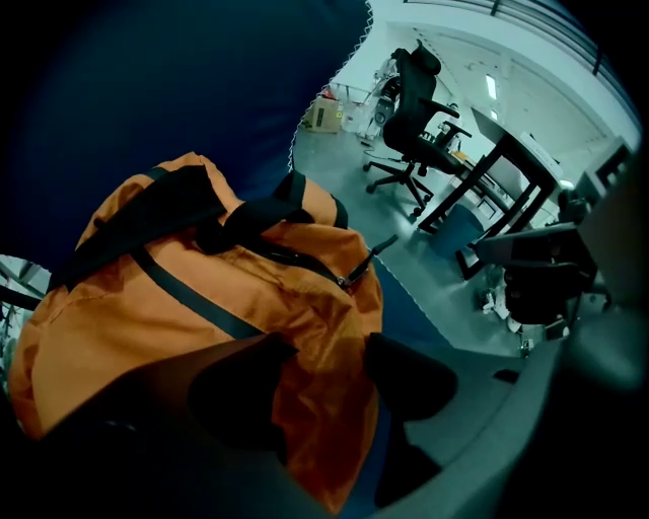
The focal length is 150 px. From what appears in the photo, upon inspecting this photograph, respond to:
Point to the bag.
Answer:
(203, 284)

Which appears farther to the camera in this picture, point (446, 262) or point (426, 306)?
point (446, 262)

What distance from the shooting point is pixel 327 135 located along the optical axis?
5.775 ft

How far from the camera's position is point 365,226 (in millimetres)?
851

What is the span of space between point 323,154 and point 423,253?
1.266 metres

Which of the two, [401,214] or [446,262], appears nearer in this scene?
[446,262]

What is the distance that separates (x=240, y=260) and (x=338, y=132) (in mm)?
2766

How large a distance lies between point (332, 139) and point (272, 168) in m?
2.094

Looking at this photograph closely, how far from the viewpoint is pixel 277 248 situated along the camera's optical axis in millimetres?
107

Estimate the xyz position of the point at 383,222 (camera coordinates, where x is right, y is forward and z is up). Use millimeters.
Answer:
(368, 905, 235)

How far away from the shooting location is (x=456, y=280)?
0.770 m

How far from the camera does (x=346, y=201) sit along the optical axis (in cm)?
94.8

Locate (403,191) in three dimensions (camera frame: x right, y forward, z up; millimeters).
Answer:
(694, 1206, 614)

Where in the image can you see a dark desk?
[520, 159]

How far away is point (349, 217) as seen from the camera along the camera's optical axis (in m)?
0.867

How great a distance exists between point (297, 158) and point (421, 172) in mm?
1009

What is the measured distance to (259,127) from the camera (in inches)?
5.04

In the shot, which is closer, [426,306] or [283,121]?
[283,121]

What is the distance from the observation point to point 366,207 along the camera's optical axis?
0.954 meters
